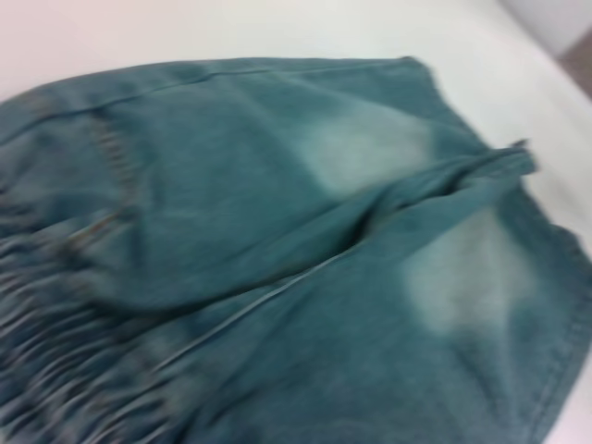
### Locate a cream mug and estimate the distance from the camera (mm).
Not found.

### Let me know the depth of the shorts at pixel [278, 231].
About 345 mm.

